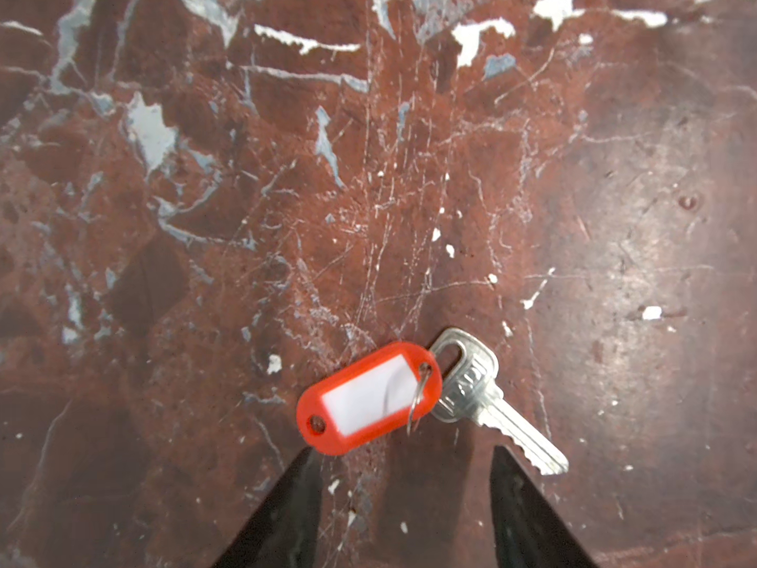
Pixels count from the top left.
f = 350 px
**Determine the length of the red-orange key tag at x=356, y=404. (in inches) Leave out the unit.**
1.9

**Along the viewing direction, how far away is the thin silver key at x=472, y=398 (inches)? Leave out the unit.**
4.2

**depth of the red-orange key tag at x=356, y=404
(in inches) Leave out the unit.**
4.2

